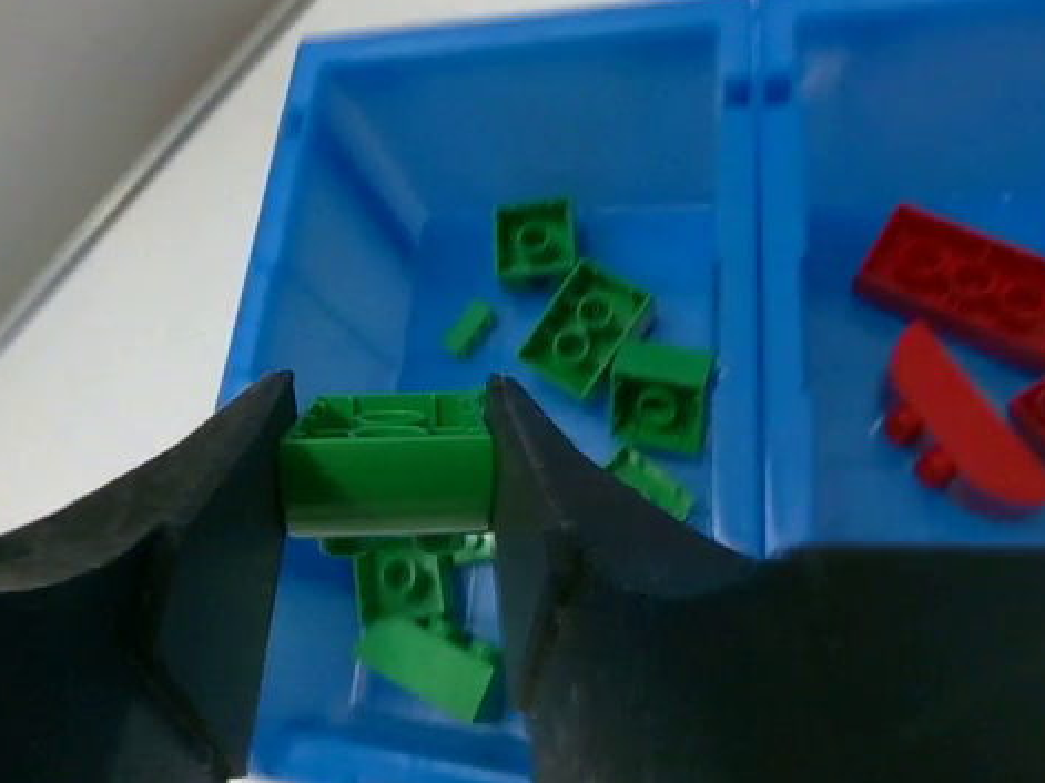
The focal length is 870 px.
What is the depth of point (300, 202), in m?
0.288
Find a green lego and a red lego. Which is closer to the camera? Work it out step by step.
Green lego: pixel (595, 309), depth ≈ 33.0 cm
Red lego: pixel (986, 291), depth ≈ 28.6 cm
Comparison: 28.6 < 33.0
Answer: red lego
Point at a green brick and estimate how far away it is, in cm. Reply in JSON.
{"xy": [389, 464], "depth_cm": 12.7}
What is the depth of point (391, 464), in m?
0.127
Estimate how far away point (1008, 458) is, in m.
0.255
